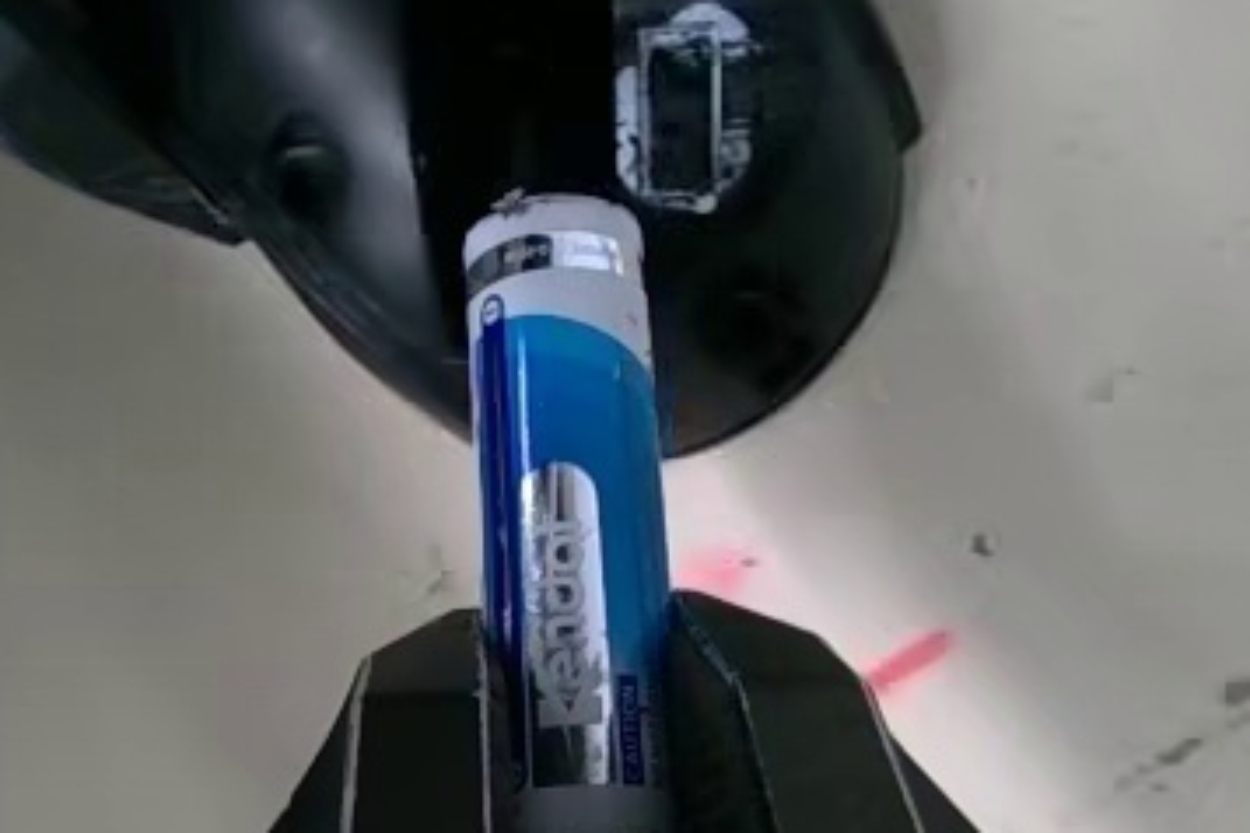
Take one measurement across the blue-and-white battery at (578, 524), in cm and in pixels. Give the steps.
Real size ≈ 1.3 cm
Edge pixels: (483, 530), (662, 519)
Size in pixels = √((662 - 483)² + (530 - 519)²) = 179 px
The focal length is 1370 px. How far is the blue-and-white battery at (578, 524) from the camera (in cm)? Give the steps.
Depth = focal length · real size / size in pixels = 1370 · 1.3 / 179 = 9.9 cm
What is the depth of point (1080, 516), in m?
0.136
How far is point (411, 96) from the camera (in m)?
0.122
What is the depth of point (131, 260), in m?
0.154
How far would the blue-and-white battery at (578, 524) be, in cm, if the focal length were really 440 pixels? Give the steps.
Depth = focal length · real size / size in pixels = 440 · 1.3 / 179 = 3.2 cm
